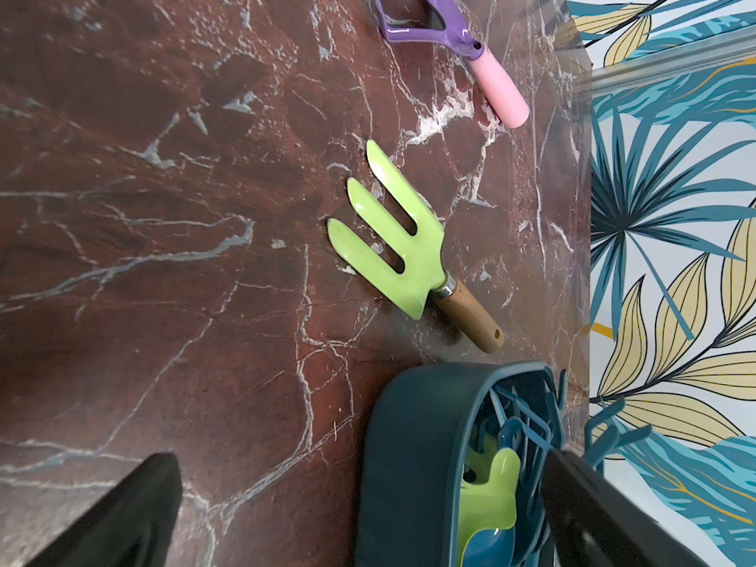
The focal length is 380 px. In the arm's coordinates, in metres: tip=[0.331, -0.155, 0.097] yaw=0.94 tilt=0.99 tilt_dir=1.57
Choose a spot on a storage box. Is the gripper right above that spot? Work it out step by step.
Storage box: at (406, 474)
Where the gripper would land: (196, 400)
Error right in the picture ≈ 0.084 m
Error up in the picture ≈ -0.045 m
Picture right, in the arm's axes = (cos(yaw), sin(yaw)) = (cos(0.94), sin(0.94)) = (0.590, 0.808)
Picture up, in the arm's axes = (-sin(yaw), cos(yaw)) = (-0.808, 0.590)
Move = error right × picture right + error up × picture up = 0.084 × (0.590, 0.808) + (-0.045) × (-0.808, 0.590) = (0.086, 0.041) m
Target = tip + move = (0.331, -0.155) + (0.086, 0.041) = (0.417, -0.114) m
Distance to move = √(0.086² + 0.041²) = 0.095 m
Lined up (within 0.02 m)? 0.095 ≥ 0.02, so no
